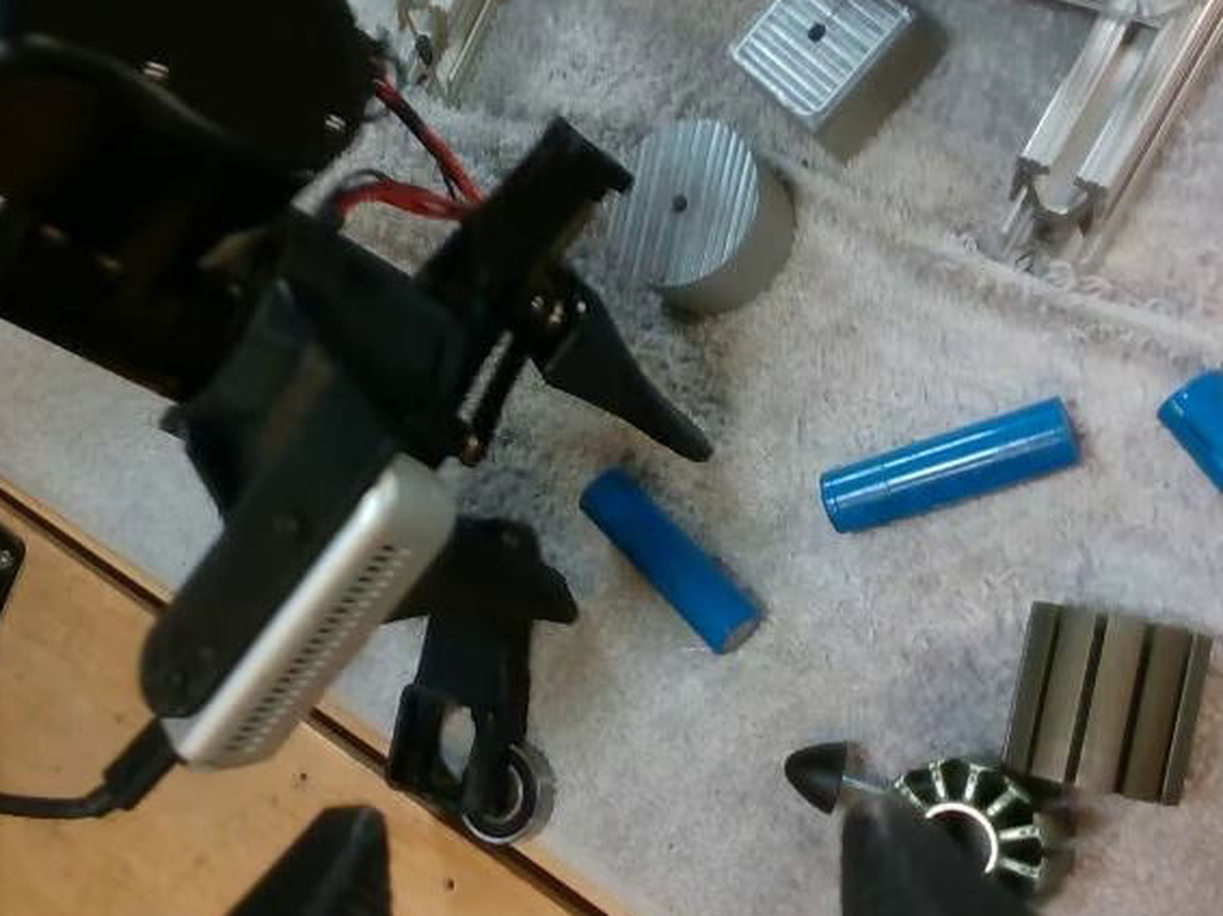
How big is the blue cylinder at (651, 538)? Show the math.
Actual size ≈ 6.6 cm
Edges: (595, 480), (746, 638)
Size in pixels = √((746 - 595)² + (638 - 480)²) = 219 px
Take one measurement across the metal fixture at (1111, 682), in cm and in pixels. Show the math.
Actual size ≈ 3.9 cm
Edges: (1090, 788), (1124, 617)
Size in pixels = √((1124 - 1090)² + (788 - 617)²) = 174 px
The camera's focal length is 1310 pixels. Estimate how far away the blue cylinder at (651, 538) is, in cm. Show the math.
Distance = focal length × actual size / size in pixels = 1310 × 6.6 / 219 = 39.5 cm
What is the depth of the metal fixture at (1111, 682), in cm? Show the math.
Distance = focal length × actual size / size in pixels = 1310 × 3.9 / 174 = 29.4 cm
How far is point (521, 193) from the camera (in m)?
0.32
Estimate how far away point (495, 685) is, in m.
0.41
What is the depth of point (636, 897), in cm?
38.9
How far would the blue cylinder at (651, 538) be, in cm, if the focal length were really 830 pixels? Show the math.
Distance = focal length × actual size / size in pixels = 830 × 6.6 / 219 = 25.0 cm
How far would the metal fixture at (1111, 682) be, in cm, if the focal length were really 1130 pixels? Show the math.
Distance = focal length × actual size / size in pixels = 1130 × 3.9 / 174 = 25.3 cm
